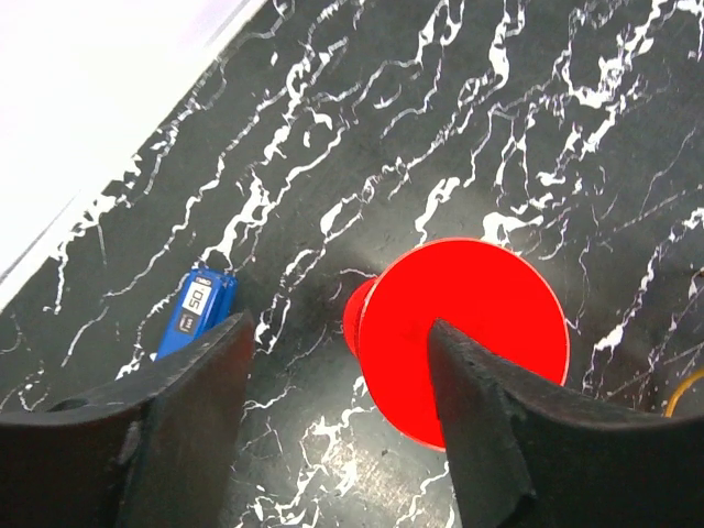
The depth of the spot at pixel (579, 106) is 34.8cm.
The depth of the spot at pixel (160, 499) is 7.7cm.
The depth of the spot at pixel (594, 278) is 34.1cm.
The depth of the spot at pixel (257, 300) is 32.5cm.
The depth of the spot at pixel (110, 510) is 6.6cm.
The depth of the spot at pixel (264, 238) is 32.8cm.
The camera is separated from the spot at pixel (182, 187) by 32.7cm.
